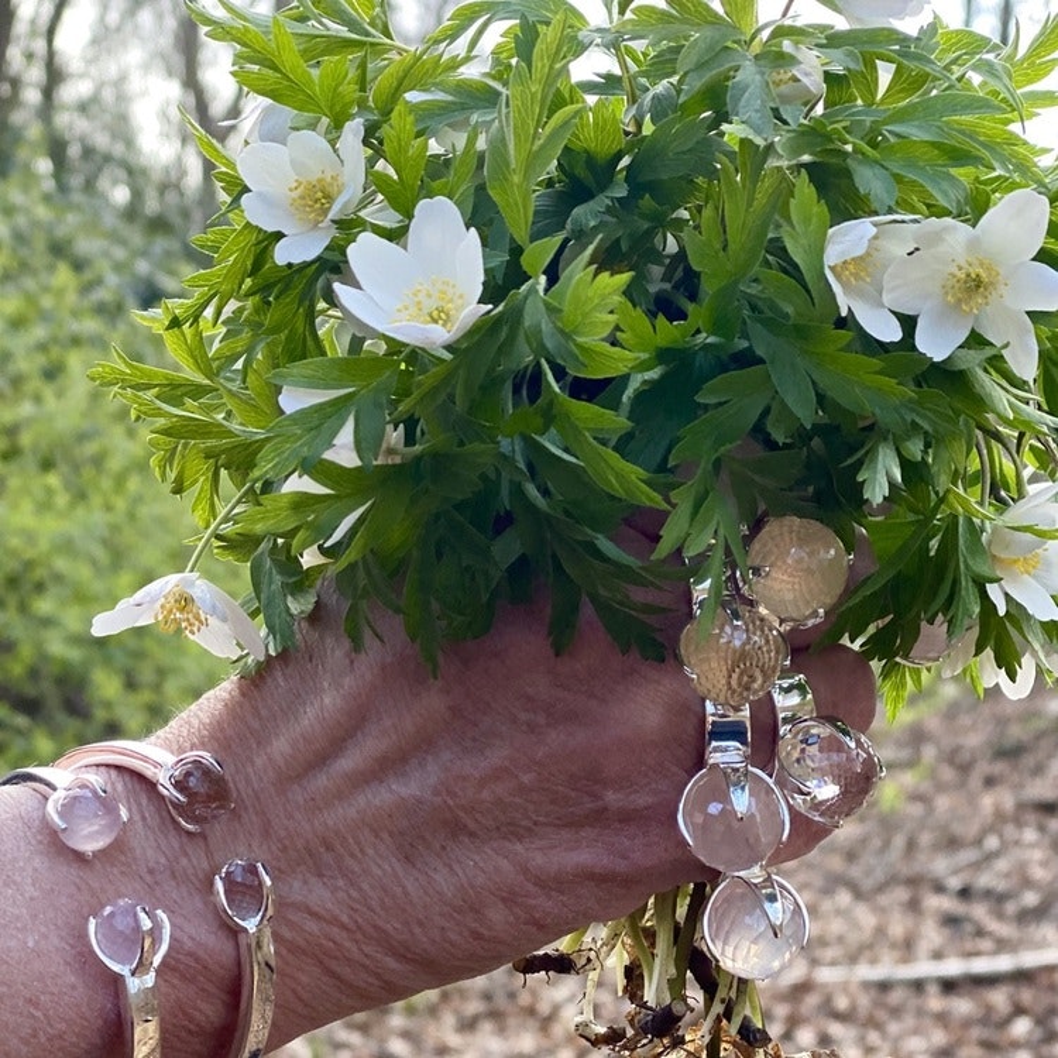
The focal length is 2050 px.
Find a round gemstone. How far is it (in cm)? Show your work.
Position in the image: (725, 823)
Endpoints: (680, 801), (783, 838)
Apparent span = √((783 − 680)² + (838 − 801)²) = 109 px
True span ≈ 2.1 cm
Distance = focal length × true span ÷ apparent span = 2050 × 2.1 ÷ 109 = 39.5 cm
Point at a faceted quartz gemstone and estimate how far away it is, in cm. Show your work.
Position in the image: (797, 569)
Endpoints: (783, 518), (810, 622)
Apparent span = √((810 − 783)² + (622 − 518)²) = 107 px
True span ≈ 2.0 cm
Distance = focal length × true span ÷ apparent span = 2050 × 2.0 ÷ 107 = 38.3 cm
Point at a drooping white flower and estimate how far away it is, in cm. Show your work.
Position in the image: (186, 615)
Endpoints: (96, 614), (260, 634)
Apparent span = √((260 − 96)² + (634 − 614)²) = 165 px
True span ≈ 3.3 cm
Distance = focal length × true span ÷ apparent span = 2050 × 3.3 ÷ 165 = 41.0 cm
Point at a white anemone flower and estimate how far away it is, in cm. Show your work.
Position in the image: (333, 456)
Endpoints: (329, 560), (332, 390)
Apparent span = √((332 − 329)² + (560 − 390)²) = 170 px
True span ≈ 3.0 cm
Distance = focal length × true span ÷ apparent span = 2050 × 3.0 ÷ 170 = 36.2 cm
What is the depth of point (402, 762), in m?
0.42
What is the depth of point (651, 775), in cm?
41.1
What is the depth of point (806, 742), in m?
0.40
